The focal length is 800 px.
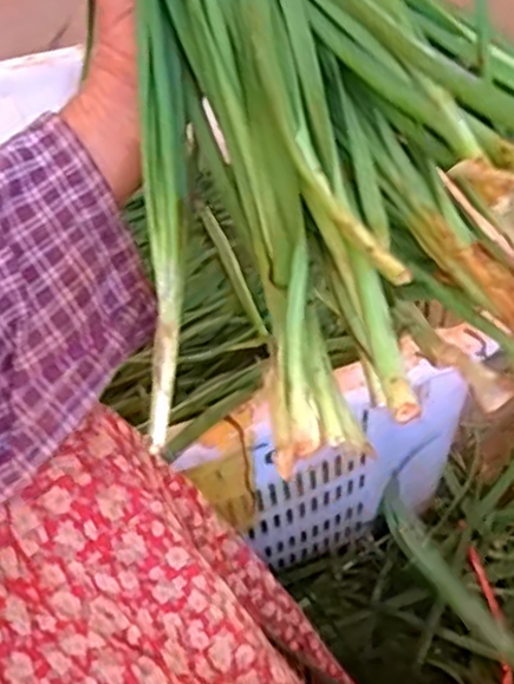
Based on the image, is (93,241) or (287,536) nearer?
(93,241)

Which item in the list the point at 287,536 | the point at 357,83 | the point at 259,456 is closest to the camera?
the point at 357,83

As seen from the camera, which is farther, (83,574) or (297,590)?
(297,590)

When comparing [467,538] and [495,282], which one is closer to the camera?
[495,282]

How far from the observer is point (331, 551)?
2.486ft

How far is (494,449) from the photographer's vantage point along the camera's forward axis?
2.876 ft

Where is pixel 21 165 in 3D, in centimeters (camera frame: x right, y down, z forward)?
(-9.6, -7.3, 34.1)

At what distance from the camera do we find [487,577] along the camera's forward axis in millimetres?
704

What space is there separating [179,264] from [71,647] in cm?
16.4

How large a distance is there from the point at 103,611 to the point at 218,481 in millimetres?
216

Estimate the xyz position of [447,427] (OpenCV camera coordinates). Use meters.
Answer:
(0.156, 0.069, 0.643)

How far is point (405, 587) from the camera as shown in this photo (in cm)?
72.3

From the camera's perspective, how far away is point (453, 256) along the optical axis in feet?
0.786

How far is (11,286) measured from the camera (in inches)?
13.00

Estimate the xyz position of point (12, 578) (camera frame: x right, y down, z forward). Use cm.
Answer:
(-10.1, 9.9, 35.4)

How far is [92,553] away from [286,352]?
0.174m

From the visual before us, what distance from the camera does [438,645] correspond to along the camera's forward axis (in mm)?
667

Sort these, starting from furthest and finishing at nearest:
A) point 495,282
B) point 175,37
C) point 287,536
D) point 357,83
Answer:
point 287,536 > point 175,37 > point 357,83 > point 495,282

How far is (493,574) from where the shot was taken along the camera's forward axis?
70.7 cm

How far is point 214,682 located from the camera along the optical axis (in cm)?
37.8

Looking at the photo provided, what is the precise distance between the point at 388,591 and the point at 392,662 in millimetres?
64

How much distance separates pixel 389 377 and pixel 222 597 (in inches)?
8.56

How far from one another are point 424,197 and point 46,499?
0.215 m
